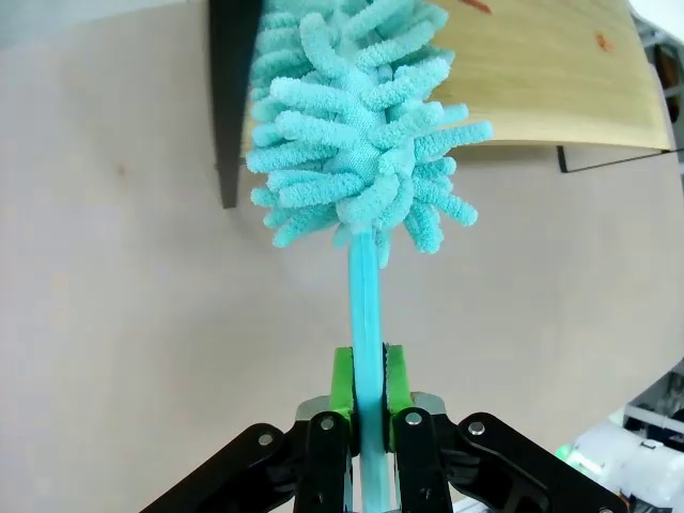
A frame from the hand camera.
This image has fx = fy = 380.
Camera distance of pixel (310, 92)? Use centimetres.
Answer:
9.9
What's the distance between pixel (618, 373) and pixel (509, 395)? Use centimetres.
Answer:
24.6
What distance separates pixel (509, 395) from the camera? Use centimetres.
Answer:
42.5
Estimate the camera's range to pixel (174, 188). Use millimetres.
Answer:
302
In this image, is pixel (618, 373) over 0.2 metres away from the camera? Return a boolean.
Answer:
True
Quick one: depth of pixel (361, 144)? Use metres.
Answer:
0.106
